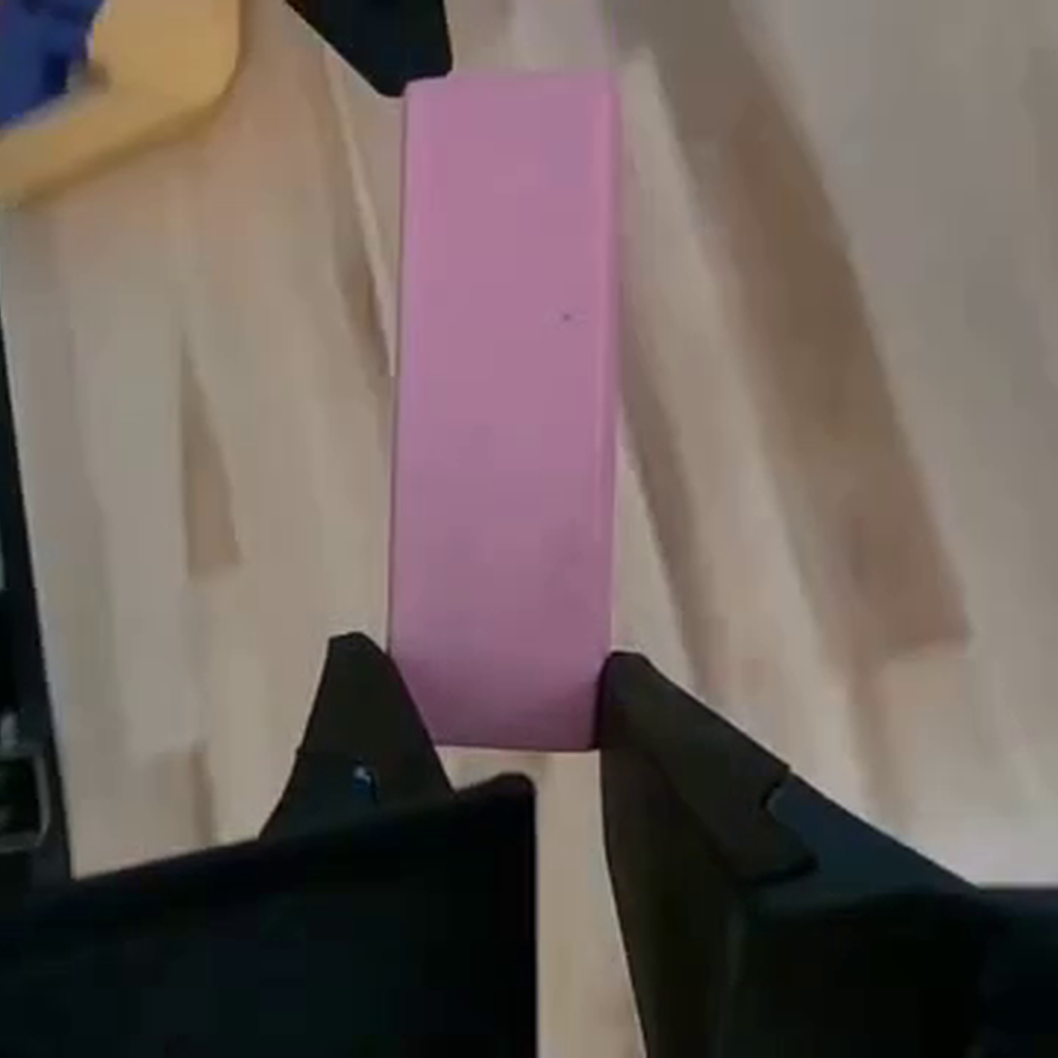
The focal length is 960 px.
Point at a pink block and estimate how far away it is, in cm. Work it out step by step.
Pixel: (509, 151)
Edge pixels: (496, 744), (517, 77)
Span in the image = √((517 − 496)² + (744 − 77)²) = 667 px
Actual span ≈ 7.4 cm
Distance = focal length × actual span ÷ span in the image = 960 × 7.4 ÷ 667 = 10.7 cm
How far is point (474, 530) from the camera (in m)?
0.106
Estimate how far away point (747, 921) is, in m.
0.062
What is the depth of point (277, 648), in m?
0.402
